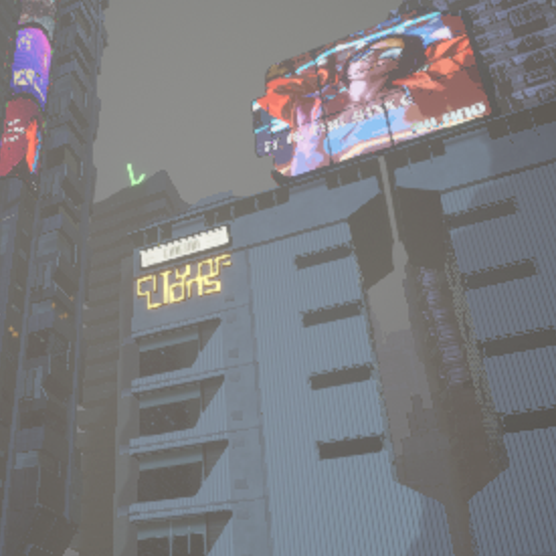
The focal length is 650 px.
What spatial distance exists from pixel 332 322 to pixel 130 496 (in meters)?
23.2

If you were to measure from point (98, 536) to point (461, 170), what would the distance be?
49714 millimetres

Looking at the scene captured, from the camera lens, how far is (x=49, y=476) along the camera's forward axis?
50336 millimetres

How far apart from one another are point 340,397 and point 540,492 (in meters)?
14.8

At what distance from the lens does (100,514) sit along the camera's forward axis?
66.3 m

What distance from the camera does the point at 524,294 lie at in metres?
53.5

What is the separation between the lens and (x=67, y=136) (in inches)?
2853

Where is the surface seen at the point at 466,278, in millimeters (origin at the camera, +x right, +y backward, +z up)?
(13883, -55787, -583)

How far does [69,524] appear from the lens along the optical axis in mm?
50419

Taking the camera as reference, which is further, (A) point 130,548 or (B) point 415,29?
(B) point 415,29

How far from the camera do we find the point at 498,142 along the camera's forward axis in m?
62.1

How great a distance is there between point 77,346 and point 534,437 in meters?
39.1

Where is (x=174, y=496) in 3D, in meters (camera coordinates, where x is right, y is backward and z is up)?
(-8.47, -51.05, -18.07)

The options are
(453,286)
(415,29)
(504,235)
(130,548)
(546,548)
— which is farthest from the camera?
(415,29)

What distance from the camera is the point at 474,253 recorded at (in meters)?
56.5

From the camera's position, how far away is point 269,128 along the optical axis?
7059cm

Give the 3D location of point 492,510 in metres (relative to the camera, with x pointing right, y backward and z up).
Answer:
(13.76, -44.83, -15.63)

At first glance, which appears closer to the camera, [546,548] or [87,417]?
[546,548]

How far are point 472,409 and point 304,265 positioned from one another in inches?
1202

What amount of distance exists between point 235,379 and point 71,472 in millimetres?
16706

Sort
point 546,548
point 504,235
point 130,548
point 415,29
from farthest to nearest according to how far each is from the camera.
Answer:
point 415,29, point 504,235, point 130,548, point 546,548

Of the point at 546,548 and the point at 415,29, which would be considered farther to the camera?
the point at 415,29

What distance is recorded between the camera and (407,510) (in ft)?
151
